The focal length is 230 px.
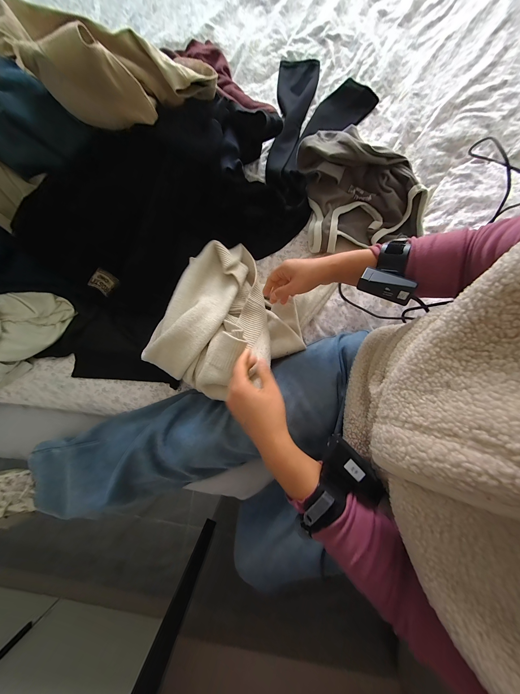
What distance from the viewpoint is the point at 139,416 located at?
18.97 inches

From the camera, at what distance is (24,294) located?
463 millimetres

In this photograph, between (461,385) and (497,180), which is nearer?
(461,385)

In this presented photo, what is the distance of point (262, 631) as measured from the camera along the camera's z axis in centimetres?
76.6

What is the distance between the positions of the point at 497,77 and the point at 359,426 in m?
0.912

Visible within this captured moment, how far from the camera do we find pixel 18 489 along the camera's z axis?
43.2cm

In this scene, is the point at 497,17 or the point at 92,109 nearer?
the point at 92,109

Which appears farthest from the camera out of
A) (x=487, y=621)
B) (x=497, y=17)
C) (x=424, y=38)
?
(x=424, y=38)

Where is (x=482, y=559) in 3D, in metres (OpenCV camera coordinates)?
(0.142, 0.135, 0.147)

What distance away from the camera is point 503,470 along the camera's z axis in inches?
5.09

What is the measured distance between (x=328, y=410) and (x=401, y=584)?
215 millimetres

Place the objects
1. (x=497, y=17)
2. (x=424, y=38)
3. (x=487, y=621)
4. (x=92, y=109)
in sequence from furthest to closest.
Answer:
(x=424, y=38), (x=497, y=17), (x=92, y=109), (x=487, y=621)

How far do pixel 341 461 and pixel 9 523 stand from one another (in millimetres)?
676

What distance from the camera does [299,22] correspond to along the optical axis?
69.0cm

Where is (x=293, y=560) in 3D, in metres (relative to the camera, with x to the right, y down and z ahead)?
(0.060, 0.389, 0.420)

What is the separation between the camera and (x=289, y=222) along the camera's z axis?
534mm

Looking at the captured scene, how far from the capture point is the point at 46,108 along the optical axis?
1.298ft

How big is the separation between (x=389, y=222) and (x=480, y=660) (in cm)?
66.4

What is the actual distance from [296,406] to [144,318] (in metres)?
0.367

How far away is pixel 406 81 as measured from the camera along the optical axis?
65.5cm

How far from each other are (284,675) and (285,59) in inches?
94.34

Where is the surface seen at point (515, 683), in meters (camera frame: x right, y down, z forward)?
(0.139, 0.183, 0.125)

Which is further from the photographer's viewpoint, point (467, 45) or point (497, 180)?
point (467, 45)
